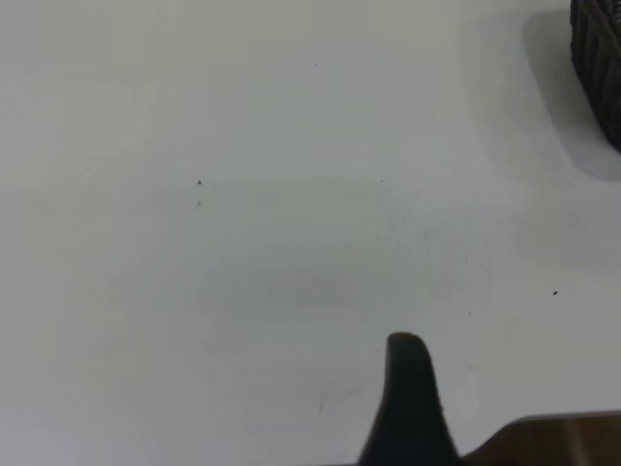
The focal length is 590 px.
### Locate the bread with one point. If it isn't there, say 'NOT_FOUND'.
NOT_FOUND

